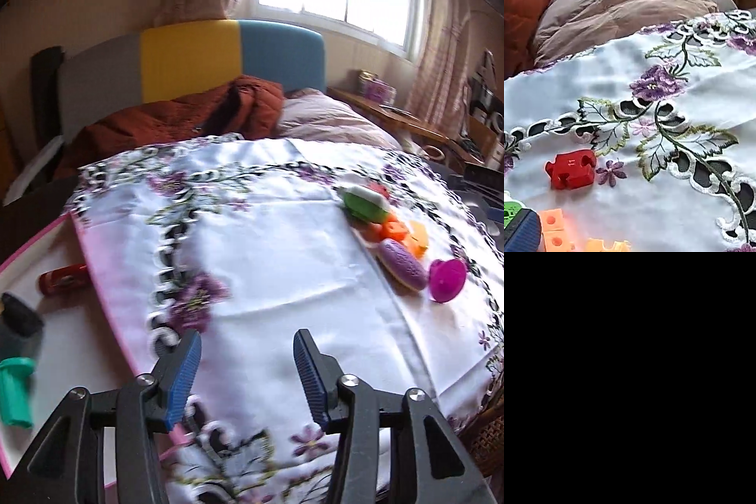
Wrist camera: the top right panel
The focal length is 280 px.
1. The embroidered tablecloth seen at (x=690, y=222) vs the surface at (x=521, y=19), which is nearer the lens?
The embroidered tablecloth seen at (x=690, y=222) is nearer the lens.
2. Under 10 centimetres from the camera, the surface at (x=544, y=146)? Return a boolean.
false
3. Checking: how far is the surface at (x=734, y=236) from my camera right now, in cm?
19.0 centimetres.
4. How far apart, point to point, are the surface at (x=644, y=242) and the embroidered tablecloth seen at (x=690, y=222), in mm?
Around 39 millimetres.
